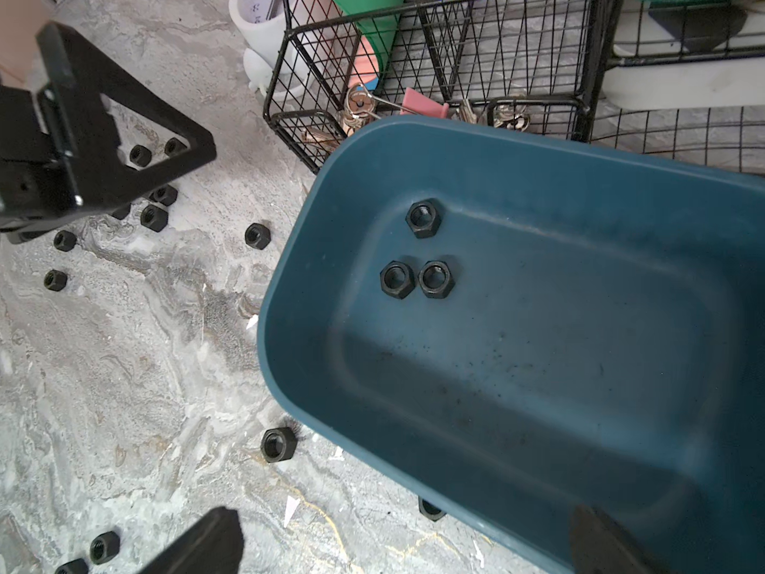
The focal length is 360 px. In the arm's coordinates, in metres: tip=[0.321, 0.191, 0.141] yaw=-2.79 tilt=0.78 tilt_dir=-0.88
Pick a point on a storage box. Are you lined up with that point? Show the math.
Storage box: pixel (584, 364)
Where the gripper would land, going straight down: (476, 474)
Offset right in the picture ≈ 0.062 m
Offset up in the picture ≈ 0.057 m
Picture right, in the arm's axes = (cos(yaw), sin(yaw)) = (cos(-2.79), sin(-2.79)) = (-0.939, -0.344)
Picture up, in the arm's axes = (-sin(yaw), cos(yaw)) = (0.344, -0.939)
Move = offset right · picture right + offset up · picture up = 0.062 · (-0.939, -0.344) + 0.057 · (0.344, -0.939) = (-0.039, -0.075) m
New position = tip + move = (0.321, 0.191) + (-0.039, -0.075) = (0.282, 0.116) m
Distance to move = √((-0.039)² + (-0.075)²) = 0.085 m
Lined up (within 0.02 m)? 0.085 ≥ 0.02, so no
